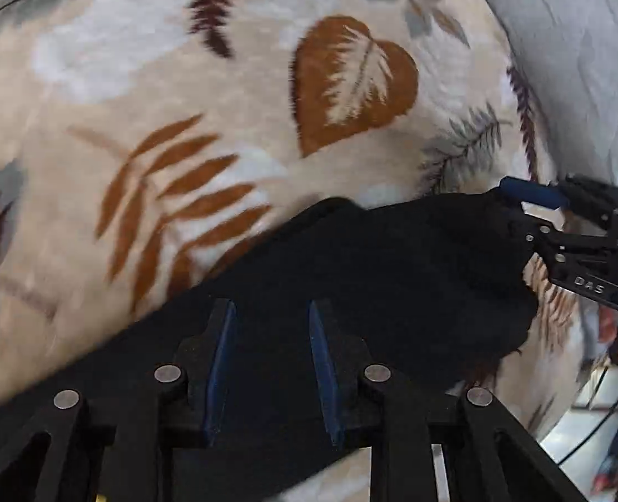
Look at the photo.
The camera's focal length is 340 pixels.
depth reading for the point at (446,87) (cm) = 30
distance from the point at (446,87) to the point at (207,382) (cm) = 33
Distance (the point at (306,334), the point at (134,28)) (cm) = 23
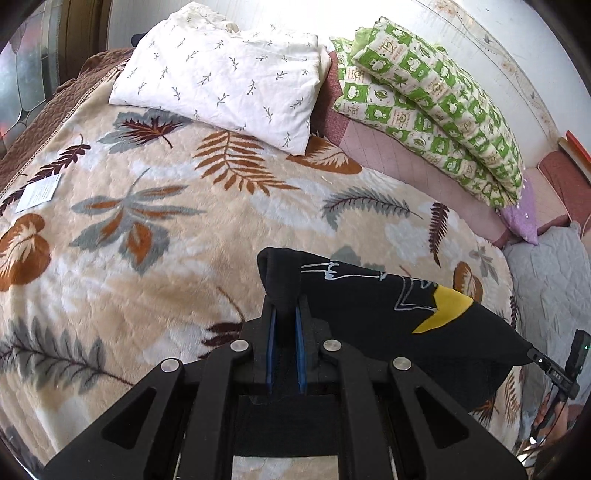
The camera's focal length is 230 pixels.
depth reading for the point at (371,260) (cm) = 30
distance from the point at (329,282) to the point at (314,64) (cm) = 42
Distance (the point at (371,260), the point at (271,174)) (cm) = 19
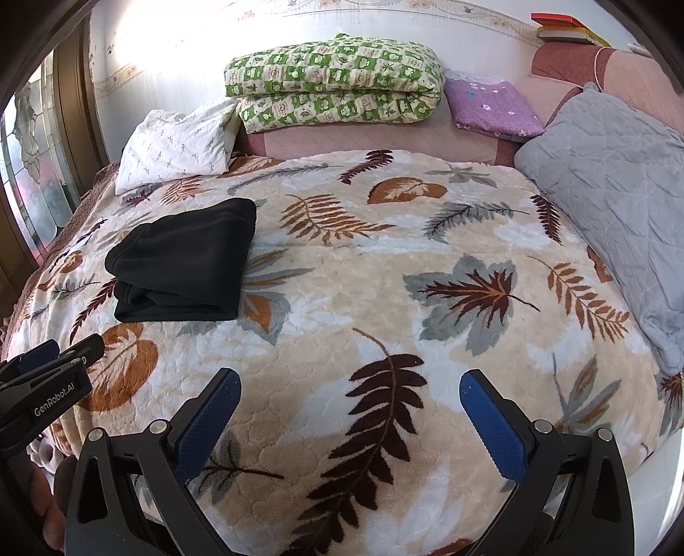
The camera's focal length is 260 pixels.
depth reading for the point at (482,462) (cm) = 14
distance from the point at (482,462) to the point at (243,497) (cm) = 17
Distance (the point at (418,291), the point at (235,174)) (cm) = 52
